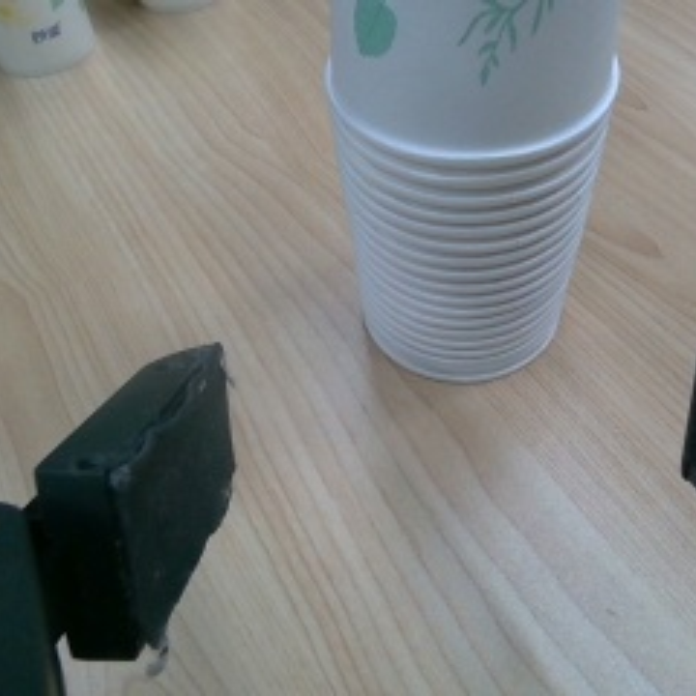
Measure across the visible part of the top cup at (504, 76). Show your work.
Physical span ≈ 6.2 cm
Endpoints: (332, 76), (610, 76)
Span in pixels = 610 − 332 = 278 px
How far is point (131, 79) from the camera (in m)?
0.324
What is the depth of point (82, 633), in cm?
6.8
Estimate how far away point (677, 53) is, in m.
0.316
